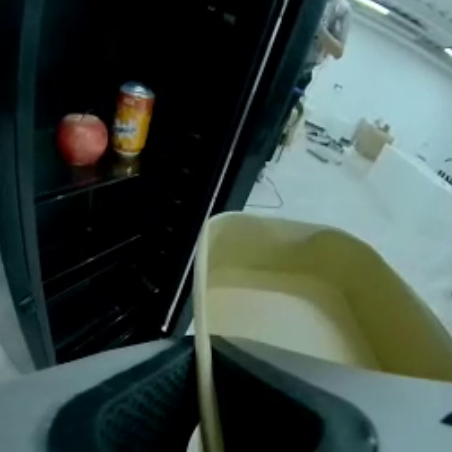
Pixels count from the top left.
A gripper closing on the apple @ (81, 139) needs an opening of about 7 cm.
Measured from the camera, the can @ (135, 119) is 43 cm away.
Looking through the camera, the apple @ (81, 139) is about 36 cm away.
